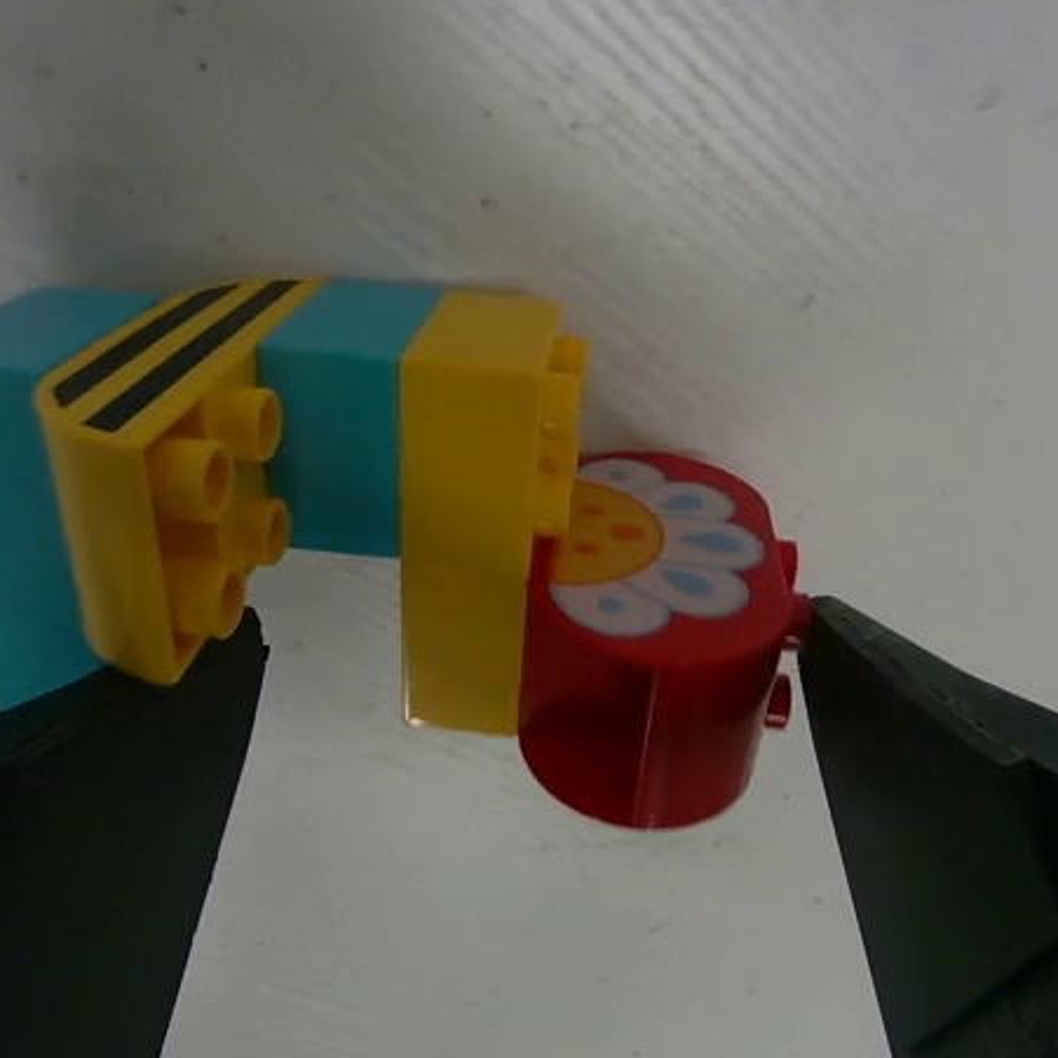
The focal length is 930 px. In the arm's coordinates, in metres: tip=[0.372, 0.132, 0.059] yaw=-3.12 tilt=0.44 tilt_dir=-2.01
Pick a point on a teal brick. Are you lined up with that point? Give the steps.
Teal brick: pixel (329, 360)
Spot straight below the gripper: (528, 621)
Gap right in the picture ≈ -0.025 m
Gap up in the picture ≈ 0.050 m
Picture right, in the arm's axes = (cos(yaw), sin(yaw)) = (cos(-3.12), sin(-3.12)) = (-1.000, -0.022)
Picture up, in the arm's axes = (-sin(yaw), cos(yaw)) = (0.022, -1.000)
Move = gap right · picture right + gap up · picture up = -0.025 · (-1.000, -0.022) + 0.050 · (0.022, -1.000) = (0.026, -0.049) m
Goal = tip + move = (0.372, 0.132) + (0.026, -0.049) = (0.398, 0.083) m
Length of the move = √(0.026² + (-0.049)²) = 0.055 m
Lined up (within 0.02 m)? 0.055 ≥ 0.02, so no
